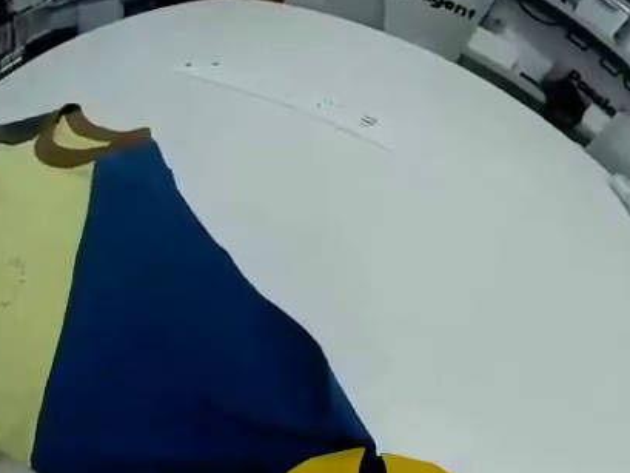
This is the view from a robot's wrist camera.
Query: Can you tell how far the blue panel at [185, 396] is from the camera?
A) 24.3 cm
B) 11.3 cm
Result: B
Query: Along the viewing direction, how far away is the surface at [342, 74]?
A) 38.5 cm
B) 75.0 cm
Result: A
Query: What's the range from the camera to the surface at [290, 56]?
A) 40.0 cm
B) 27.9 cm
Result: A
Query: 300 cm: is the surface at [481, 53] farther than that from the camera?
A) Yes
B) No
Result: B
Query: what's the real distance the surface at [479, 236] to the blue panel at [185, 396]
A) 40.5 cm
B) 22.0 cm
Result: B
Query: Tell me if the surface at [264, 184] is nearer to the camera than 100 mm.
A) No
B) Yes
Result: A
